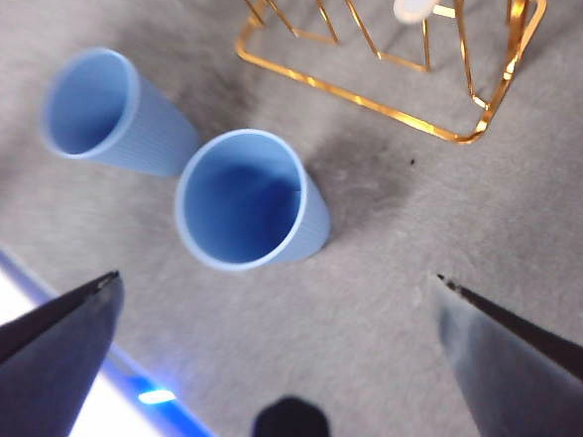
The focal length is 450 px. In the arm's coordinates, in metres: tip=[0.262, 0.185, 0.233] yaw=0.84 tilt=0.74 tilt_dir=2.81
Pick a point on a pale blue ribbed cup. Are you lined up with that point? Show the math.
Pale blue ribbed cup: at (106, 115)
Where the gripper would land if lowered vertically: (384, 324)
Error right in the image ≈ -0.212 m
Error up in the image ≈ 0.165 m
Image right, in the arm's axes = (cos(yaw), sin(yaw)) = (cos(0.84), sin(0.84)) = (0.667, 0.745)
Image up, in the arm's axes = (-sin(yaw), cos(yaw)) = (-0.745, 0.667)
Move = error right × image right + error up × image up = -0.212 × (0.667, 0.745) + 0.165 × (-0.745, 0.667) = (-0.264, -0.048) m
New position = tip + move = (0.262, 0.185) + (-0.264, -0.048) = (-0.002, 0.137) m
Length of the move = √((-0.264)² + (-0.048)²) = 0.268 m
Lined up (within 0.02 m)? 0.268 ≥ 0.02, so no
